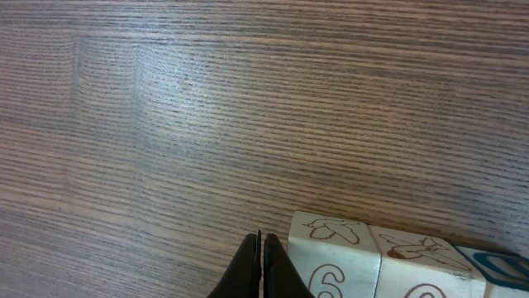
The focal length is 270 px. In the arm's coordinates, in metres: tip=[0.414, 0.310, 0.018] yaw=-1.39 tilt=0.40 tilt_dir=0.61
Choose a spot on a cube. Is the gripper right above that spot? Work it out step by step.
Cube: pixel (333, 252)
Where the gripper would land: (272, 220)
Gap right in the picture ≈ 0.025 m
Gap up in the picture ≈ 0.003 m
Picture right, in the arm's axes = (cos(yaw), sin(yaw)) = (cos(-1.39), sin(-1.39)) = (0.180, -0.984)
Picture up, in the arm's axes = (-sin(yaw), cos(yaw)) = (0.984, 0.180)
Move = gap right × picture right + gap up × picture up = 0.025 × (0.180, -0.984) + 0.003 × (0.984, 0.180) = (0.007, -0.024) m
Target = tip + move = (0.414, 0.310) + (0.007, -0.024) = (0.421, 0.286) m
Length of the move = √(0.007² + (-0.024)²) = 0.025 m
Lined up (within 0.02 m)? 0.025 ≥ 0.02, so no
